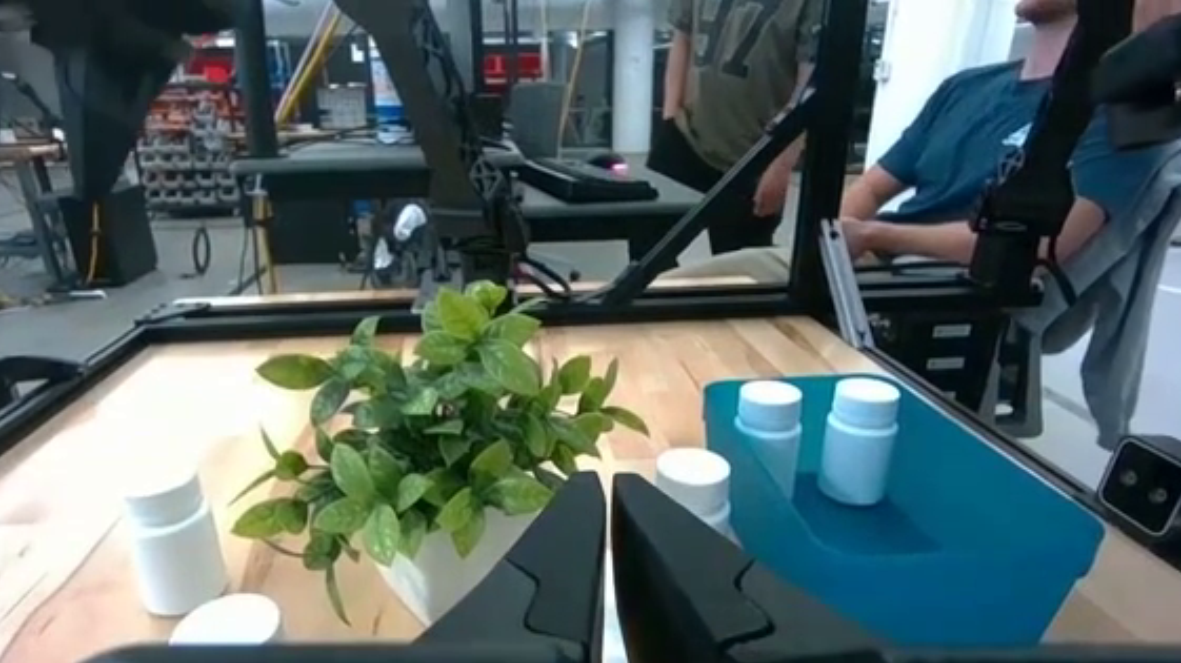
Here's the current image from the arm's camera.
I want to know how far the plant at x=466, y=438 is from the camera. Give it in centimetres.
27.0 centimetres

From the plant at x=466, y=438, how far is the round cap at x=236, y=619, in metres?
0.102 metres

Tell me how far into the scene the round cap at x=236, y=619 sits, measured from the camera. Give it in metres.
0.228 metres

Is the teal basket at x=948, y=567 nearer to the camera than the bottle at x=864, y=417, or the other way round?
the teal basket

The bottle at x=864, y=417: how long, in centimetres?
8.1 centimetres

